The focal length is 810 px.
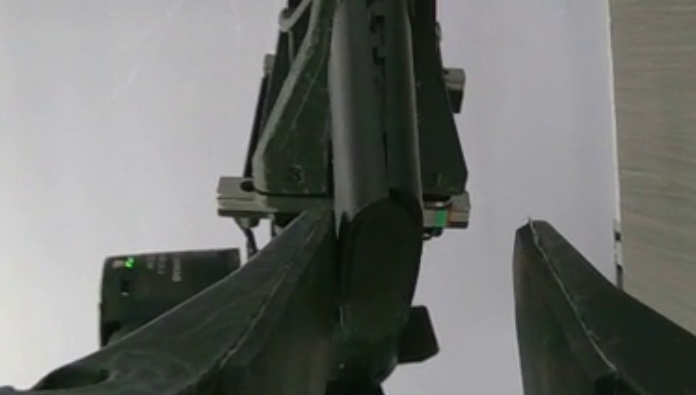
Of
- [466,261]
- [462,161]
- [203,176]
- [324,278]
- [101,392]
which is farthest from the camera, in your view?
[466,261]

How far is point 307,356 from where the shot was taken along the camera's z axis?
0.122 meters

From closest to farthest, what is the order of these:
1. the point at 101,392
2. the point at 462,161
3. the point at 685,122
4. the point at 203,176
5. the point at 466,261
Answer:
the point at 101,392 → the point at 462,161 → the point at 685,122 → the point at 203,176 → the point at 466,261

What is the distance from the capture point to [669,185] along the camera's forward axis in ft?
1.853

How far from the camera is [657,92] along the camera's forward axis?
56.4cm

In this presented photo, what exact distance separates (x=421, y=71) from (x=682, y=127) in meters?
0.388

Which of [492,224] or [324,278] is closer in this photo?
[324,278]

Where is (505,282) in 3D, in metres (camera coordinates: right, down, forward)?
(0.146, 0.078, 0.736)

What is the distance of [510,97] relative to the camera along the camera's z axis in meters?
0.709

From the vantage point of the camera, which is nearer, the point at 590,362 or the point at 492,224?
the point at 590,362

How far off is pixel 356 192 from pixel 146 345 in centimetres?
5.7

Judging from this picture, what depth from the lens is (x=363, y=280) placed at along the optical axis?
0.479ft

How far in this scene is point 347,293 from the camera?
148 millimetres

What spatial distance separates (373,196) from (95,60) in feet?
1.877

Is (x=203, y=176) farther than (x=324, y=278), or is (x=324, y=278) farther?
(x=203, y=176)

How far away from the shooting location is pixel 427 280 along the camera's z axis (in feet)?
2.378

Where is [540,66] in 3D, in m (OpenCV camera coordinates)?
(0.175, -0.119, 0.708)

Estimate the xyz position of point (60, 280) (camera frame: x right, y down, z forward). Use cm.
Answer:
(-22.9, 6.5, 68.3)

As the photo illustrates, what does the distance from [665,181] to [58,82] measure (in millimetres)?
475

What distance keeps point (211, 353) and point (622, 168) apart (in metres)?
0.600

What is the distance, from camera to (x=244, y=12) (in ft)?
2.193

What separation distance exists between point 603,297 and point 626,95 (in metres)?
0.551

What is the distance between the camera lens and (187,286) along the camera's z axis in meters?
0.321
